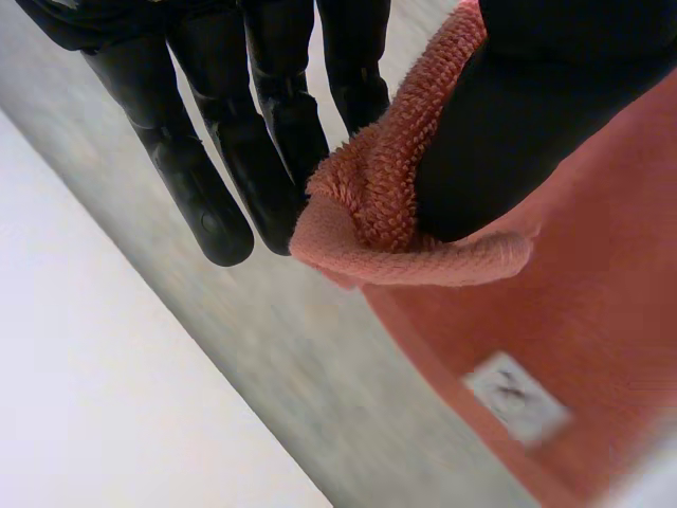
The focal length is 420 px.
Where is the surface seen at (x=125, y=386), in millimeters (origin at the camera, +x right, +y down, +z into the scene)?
(-287, 174, 554)

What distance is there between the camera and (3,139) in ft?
2.27

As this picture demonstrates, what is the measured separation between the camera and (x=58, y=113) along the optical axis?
2.327 ft

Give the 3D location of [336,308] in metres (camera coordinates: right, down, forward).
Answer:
(-0.004, 0.072, 0.587)

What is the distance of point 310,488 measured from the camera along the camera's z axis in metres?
0.56

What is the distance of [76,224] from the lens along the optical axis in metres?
0.66

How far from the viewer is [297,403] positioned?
591 millimetres

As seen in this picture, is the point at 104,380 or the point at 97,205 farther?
the point at 97,205

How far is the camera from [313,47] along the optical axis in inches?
24.28

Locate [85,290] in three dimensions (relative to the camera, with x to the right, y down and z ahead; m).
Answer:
(-0.373, 0.048, 0.604)

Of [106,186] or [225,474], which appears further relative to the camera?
[106,186]

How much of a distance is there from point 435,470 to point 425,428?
5.6cm

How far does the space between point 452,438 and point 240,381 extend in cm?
30.7

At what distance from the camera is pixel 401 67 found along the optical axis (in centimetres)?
58.8

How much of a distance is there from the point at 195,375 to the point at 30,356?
206mm

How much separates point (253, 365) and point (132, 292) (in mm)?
219

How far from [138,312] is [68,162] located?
0.30 metres

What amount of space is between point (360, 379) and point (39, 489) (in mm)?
392

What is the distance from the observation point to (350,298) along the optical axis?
583 mm

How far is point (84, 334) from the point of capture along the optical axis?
0.57 meters
